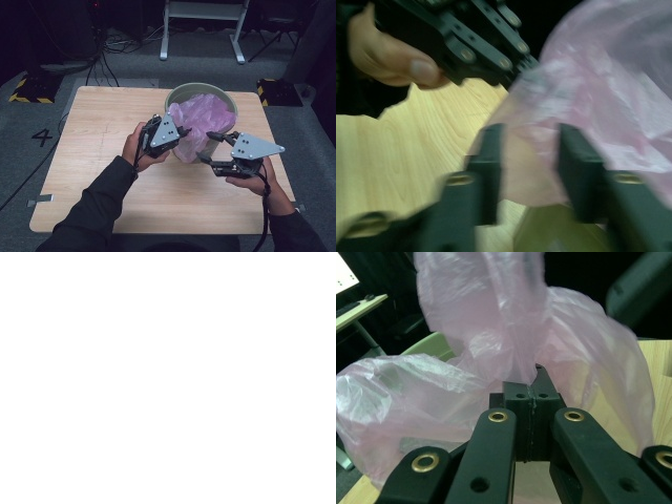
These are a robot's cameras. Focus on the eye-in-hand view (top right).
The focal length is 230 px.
Prompt: Camera distance of the surface at [503, 31]?
Options: 146 mm | 79 mm
Response: 146 mm

Prompt: How far does the surface at [367, 194] lie from the point of view of this shot?
Options: 578 mm | 309 mm
Response: 309 mm

Prompt: For this image, is the camera closer to the surface at [487, 200] or not, when compared with the surface at [344, 50]?
Options: Yes | No
Response: Yes

Prompt: Find which of the surface at [545, 223] and the surface at [502, 35] lies farther from the camera.
Options: the surface at [502, 35] | the surface at [545, 223]
Response: the surface at [545, 223]

Prompt: If I'm looking through this camera, how far away is the surface at [484, 182]?
Options: 148 mm | 75 mm
Response: 75 mm

Prompt: Please determine how far apart the surface at [484, 182] and the surface at [502, 35] are.
Options: 48 mm | 104 mm
Response: 104 mm

Prompt: Length of the straight line joining the surface at [344, 50] and the surface at [487, 200]?
Options: 855 mm | 187 mm | 88 mm | 400 mm
Response: 187 mm

